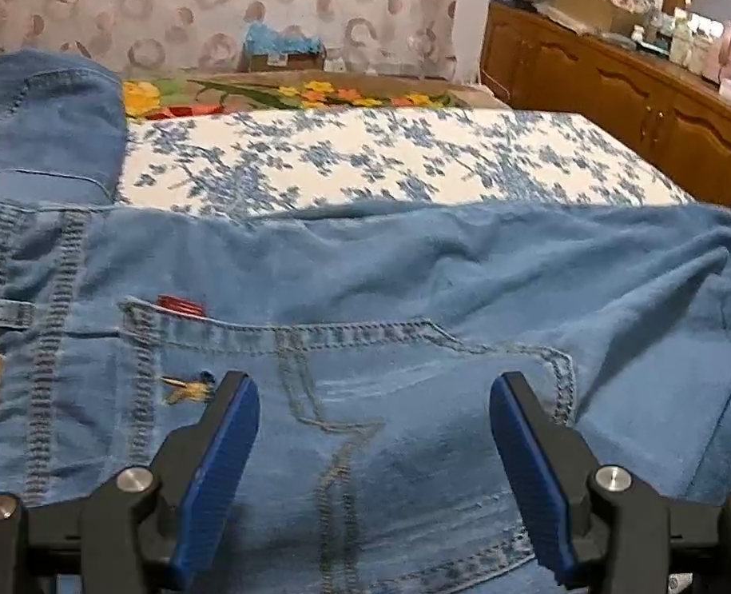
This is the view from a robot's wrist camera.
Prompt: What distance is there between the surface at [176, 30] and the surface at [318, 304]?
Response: 1.979 m.

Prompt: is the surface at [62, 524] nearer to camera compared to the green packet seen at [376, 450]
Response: No green packet in view, so I can't say.

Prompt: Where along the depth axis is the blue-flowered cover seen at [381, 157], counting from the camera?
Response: 0.391 m.

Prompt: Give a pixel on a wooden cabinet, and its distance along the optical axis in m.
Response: [645, 118], 1.328 m

